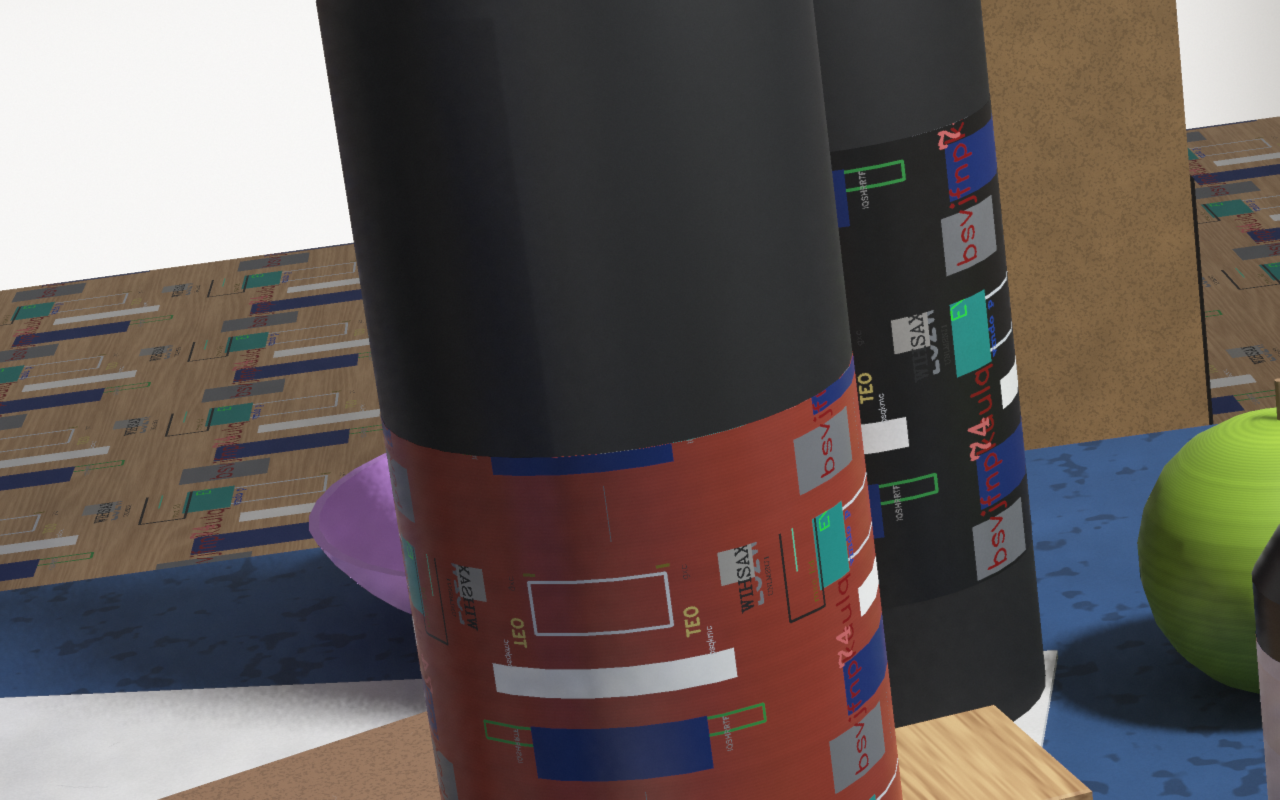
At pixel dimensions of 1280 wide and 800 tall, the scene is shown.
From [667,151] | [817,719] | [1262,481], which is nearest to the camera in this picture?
[667,151]

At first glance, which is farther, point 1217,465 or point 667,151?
point 1217,465

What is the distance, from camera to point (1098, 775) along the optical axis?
0.773 meters

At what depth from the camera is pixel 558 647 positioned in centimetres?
56.4

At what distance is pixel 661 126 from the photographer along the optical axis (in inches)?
21.12

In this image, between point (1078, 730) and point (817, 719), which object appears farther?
point (1078, 730)

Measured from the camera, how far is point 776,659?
569 millimetres

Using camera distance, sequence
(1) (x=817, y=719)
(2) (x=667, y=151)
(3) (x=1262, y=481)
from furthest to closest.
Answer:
(3) (x=1262, y=481), (1) (x=817, y=719), (2) (x=667, y=151)

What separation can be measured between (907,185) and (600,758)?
0.229 metres

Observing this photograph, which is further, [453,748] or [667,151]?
[453,748]

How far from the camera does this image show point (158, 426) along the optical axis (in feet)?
14.402

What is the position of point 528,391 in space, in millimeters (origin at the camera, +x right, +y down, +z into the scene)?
(-19, -1, 550)

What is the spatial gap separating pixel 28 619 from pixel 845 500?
0.462 m

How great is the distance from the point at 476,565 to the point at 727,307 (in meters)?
0.066

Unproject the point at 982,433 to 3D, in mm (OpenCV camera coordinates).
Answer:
(84, 8, 782)

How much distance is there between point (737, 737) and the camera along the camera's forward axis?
569 mm

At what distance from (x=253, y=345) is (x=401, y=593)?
153.35 inches

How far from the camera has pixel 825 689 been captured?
57.8 cm

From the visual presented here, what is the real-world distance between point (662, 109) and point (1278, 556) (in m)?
0.175

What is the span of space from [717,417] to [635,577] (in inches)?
1.25

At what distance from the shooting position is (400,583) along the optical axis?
868 mm

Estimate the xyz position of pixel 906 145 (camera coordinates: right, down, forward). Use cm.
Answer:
(6.3, -6.0, 75.2)

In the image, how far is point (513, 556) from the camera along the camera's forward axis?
1.842 feet
